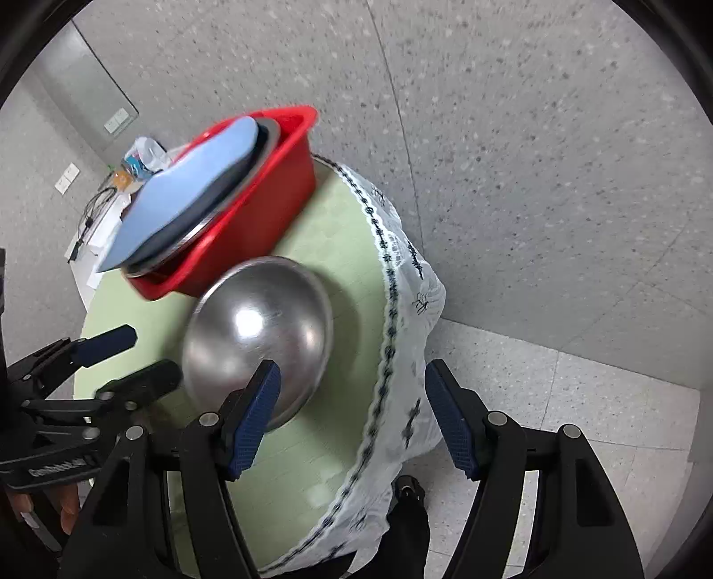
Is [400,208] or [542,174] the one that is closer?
[542,174]

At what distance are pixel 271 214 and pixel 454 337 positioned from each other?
37.56 inches

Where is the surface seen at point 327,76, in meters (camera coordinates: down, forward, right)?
(-0.356, 0.340, -0.037)

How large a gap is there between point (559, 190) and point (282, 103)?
530 mm

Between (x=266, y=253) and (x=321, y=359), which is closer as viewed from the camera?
(x=321, y=359)

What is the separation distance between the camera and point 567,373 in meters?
0.789

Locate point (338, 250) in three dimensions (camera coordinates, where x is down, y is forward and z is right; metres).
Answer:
(-0.035, 0.212, -0.009)

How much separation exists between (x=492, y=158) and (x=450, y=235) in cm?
25.0

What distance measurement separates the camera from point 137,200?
225 mm

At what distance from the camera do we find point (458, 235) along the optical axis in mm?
583

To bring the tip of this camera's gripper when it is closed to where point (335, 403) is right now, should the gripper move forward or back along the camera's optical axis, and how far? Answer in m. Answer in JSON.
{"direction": "forward", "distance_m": 0.032}

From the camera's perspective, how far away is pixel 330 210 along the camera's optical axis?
9.25 inches

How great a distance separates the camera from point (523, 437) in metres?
0.060

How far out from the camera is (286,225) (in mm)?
234

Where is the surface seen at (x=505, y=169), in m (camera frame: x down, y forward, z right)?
(-0.210, 0.366, 0.259)

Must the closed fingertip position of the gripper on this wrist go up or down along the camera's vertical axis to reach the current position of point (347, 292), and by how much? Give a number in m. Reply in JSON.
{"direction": "up", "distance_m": 0.038}

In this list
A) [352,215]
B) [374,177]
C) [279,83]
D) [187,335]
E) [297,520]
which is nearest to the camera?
[297,520]

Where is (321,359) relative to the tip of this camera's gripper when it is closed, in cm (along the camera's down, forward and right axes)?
(-0.3, 1.1, -1.6)

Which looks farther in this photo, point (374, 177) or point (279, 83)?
point (374, 177)

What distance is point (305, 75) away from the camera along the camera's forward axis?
0.348m

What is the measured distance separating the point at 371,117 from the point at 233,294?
392 millimetres

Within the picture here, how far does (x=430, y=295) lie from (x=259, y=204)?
158 millimetres

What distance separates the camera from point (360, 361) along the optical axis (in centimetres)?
16.9

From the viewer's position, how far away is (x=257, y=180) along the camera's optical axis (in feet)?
0.538

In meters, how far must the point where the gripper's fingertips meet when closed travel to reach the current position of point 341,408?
0.045

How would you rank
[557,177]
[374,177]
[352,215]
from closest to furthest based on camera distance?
[352,215] → [557,177] → [374,177]

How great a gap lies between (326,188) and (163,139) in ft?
2.766
